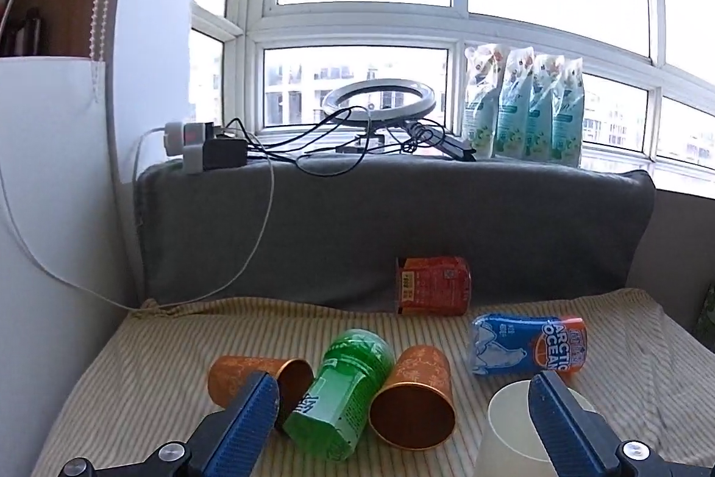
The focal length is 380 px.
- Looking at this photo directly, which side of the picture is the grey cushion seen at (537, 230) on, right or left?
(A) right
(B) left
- A
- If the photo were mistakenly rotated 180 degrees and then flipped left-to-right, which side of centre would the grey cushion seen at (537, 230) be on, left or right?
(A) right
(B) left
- A
